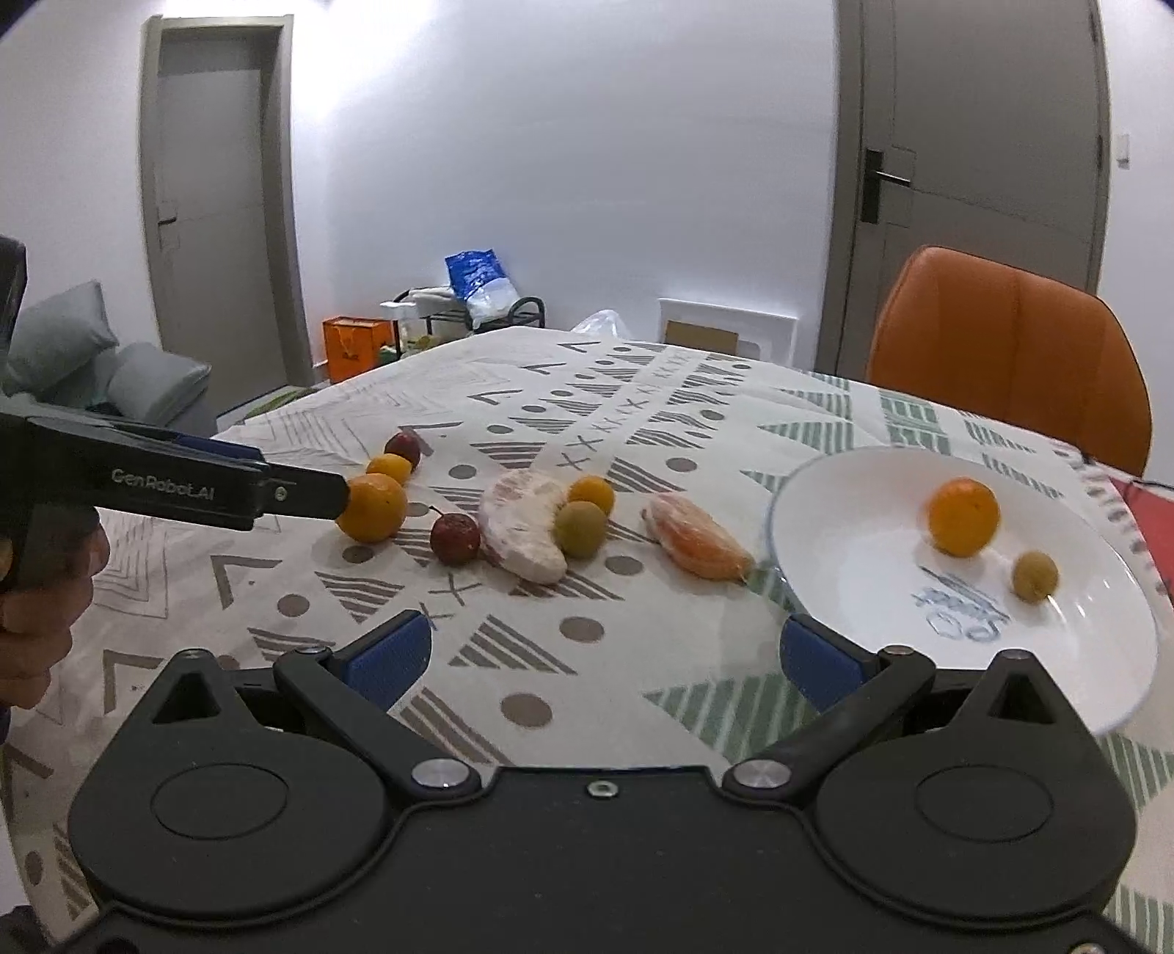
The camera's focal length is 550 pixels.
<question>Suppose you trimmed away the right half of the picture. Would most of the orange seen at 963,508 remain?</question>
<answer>No.</answer>
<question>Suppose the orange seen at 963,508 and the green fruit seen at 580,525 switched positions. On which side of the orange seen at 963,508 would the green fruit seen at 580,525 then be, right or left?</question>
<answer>Right.</answer>
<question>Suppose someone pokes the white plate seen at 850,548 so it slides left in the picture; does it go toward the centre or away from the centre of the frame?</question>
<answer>Toward the centre.</answer>
